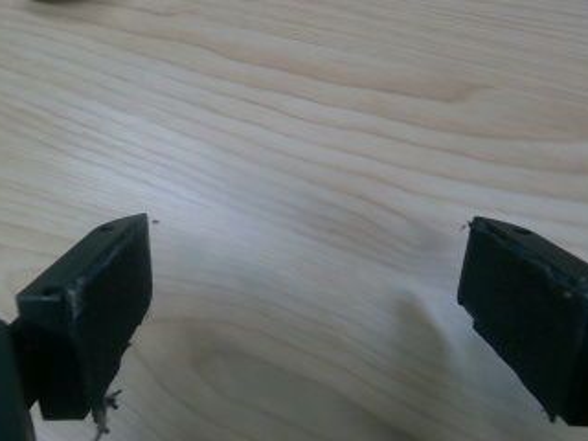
**Question:** Taking depth into account, what's the distance between the point at (x=169, y=147) and the point at (x=353, y=197) (inches)?
**Answer:** Between the point at (x=169, y=147) and the point at (x=353, y=197), the distance is 2.7 in.

**Question:** How far away does the point at (x=96, y=215) sit from the point where this was shot (inches)?
**Answer:** The camera is separated from the point at (x=96, y=215) by 5.1 in.

**Question:** What depth does the camera see the point at (x=500, y=144) at (inches)?
**Answer:** The point at (x=500, y=144) is at a depth of 5.7 in.

